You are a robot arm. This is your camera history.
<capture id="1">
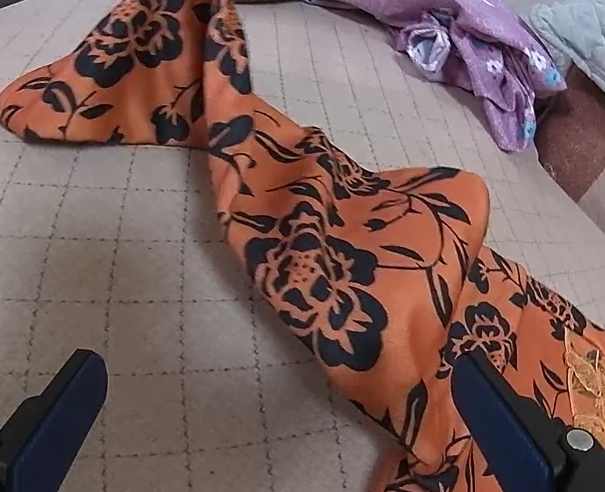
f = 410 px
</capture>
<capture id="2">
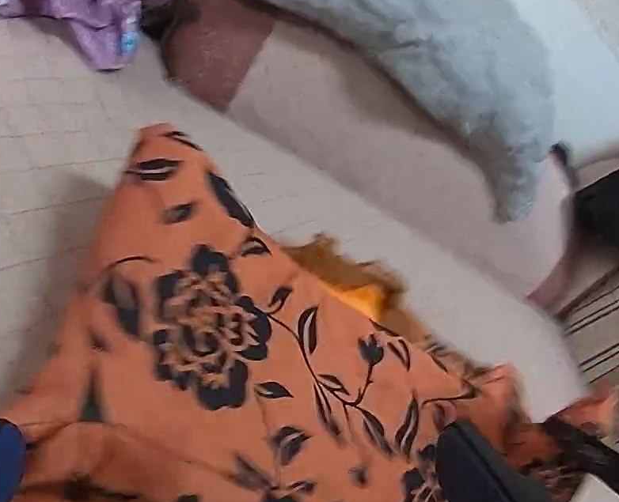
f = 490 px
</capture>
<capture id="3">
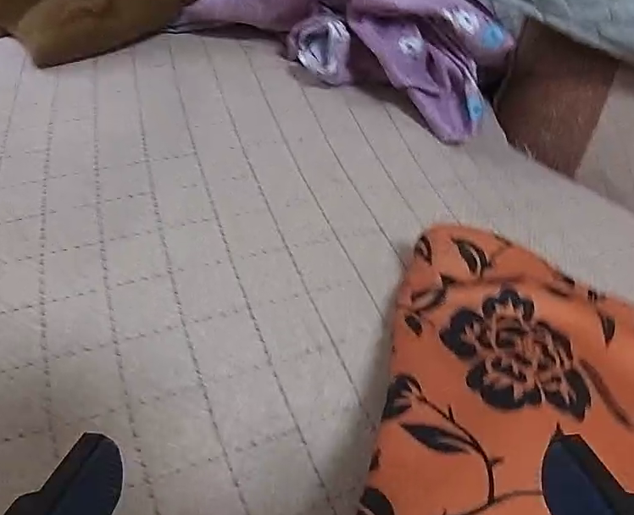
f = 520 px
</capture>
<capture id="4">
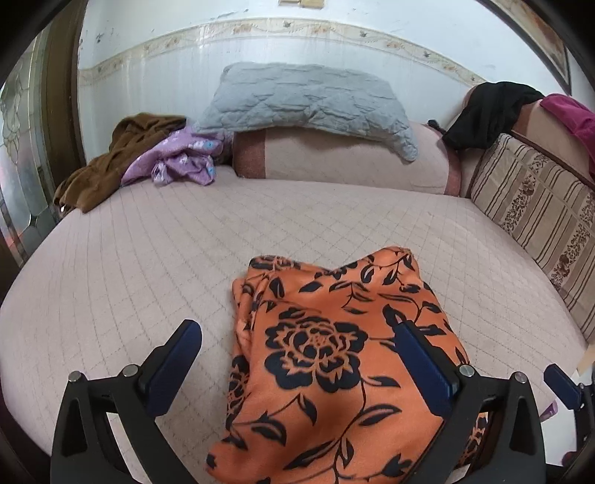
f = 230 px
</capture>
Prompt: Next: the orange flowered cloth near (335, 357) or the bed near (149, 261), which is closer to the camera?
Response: The orange flowered cloth.

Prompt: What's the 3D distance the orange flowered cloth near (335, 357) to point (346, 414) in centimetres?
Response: 4 cm.

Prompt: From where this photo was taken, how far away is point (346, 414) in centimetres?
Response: 12 cm.

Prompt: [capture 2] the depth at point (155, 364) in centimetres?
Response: 19 cm.

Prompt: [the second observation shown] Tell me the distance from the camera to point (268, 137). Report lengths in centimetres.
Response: 59 cm.

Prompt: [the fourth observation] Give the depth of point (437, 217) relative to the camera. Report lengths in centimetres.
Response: 51 cm.

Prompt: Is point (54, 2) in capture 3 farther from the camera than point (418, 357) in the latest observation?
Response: Yes.

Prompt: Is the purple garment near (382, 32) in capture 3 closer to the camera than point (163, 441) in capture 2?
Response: No.

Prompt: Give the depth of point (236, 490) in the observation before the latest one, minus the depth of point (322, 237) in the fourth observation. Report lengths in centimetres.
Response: -21 cm.

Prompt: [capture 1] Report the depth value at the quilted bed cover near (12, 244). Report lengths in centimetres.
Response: 17 cm.

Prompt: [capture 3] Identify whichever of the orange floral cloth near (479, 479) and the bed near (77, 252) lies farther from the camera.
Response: The bed.

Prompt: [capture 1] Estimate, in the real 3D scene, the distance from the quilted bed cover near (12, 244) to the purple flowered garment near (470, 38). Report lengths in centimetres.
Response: 44 cm.

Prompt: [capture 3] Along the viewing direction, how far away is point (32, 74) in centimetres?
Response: 39 cm.

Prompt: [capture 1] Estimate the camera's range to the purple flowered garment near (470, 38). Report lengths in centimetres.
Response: 37 cm.

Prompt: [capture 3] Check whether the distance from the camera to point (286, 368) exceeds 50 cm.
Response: No.

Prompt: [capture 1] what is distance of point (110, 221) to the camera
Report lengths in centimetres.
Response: 20 cm.

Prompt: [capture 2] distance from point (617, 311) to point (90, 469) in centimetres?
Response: 94 cm.

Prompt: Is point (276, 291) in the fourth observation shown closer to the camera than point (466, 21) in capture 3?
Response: Yes.

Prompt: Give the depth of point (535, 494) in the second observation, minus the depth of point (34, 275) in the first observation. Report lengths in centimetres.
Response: -8 cm.

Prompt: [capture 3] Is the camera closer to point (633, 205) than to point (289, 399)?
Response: No.

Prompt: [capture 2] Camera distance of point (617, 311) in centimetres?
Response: 80 cm.

